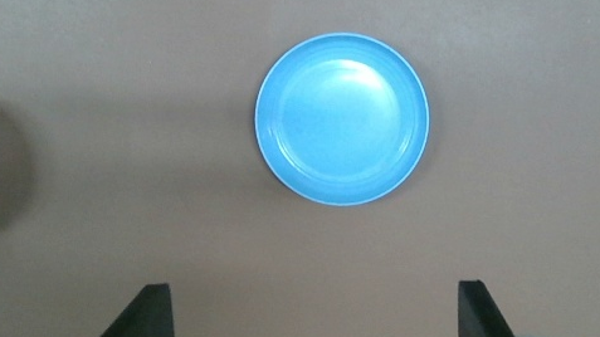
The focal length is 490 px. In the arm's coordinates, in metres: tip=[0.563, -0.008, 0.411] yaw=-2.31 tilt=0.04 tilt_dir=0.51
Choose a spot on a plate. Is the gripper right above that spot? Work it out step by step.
Plate: pixel (342, 106)
Spot straight below the gripper: (347, 129)
Gap right in the picture ≈ -0.005 m
Gap up in the picture ≈ 0.026 m
Picture right, in the arm's axes = (cos(yaw), sin(yaw)) = (cos(-2.31), sin(-2.31)) = (-0.674, -0.739)
Picture up, in the arm's axes = (-sin(yaw), cos(yaw)) = (0.739, -0.674)
Move = gap right × picture right + gap up × picture up = -0.005 × (-0.674, -0.739) + 0.026 × (0.739, -0.674) = (0.023, -0.014) m
New position = tip + move = (0.563, -0.008) + (0.023, -0.014) = (0.586, -0.022) m
Length of the move = √(0.023² + (-0.014)²) = 0.027 m
Lined up (within 0.02 m)? 0.027 ≥ 0.02, so no
